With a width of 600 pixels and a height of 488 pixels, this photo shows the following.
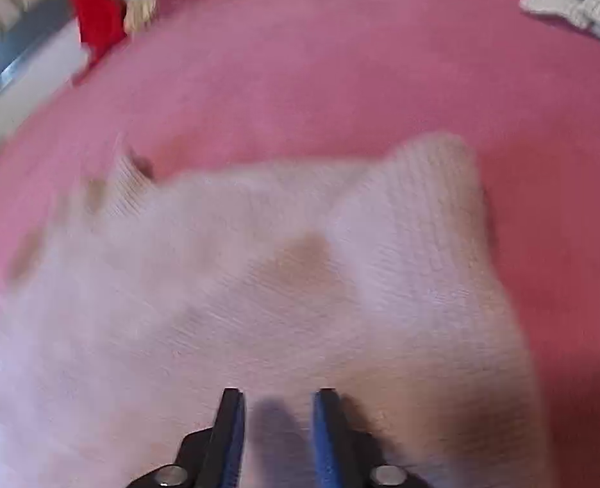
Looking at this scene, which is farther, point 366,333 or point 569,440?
point 366,333

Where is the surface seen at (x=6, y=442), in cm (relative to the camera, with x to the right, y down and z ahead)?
(-17.6, 11.2, 16.2)

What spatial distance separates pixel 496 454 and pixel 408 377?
1.42 inches

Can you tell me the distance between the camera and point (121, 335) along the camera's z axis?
17.5 centimetres

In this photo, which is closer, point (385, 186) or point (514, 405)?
point (514, 405)

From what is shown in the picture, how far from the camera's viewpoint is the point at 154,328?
16.8cm

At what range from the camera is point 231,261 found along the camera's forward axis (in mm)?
173

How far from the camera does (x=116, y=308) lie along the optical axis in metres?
0.189

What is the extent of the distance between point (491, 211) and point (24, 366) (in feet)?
0.898

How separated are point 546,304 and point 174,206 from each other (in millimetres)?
196

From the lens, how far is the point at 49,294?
0.759ft

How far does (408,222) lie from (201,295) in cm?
9.3

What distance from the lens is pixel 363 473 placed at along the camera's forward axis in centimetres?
7.2

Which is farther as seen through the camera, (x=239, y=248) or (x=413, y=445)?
(x=239, y=248)

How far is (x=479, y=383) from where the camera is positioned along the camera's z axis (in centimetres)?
9.8

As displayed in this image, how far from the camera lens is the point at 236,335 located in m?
0.149

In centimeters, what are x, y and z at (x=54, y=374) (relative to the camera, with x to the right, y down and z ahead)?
(-13.7, 6.9, 17.9)

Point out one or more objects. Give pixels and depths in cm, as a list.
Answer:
- sweater [220,310]: 15.9 cm
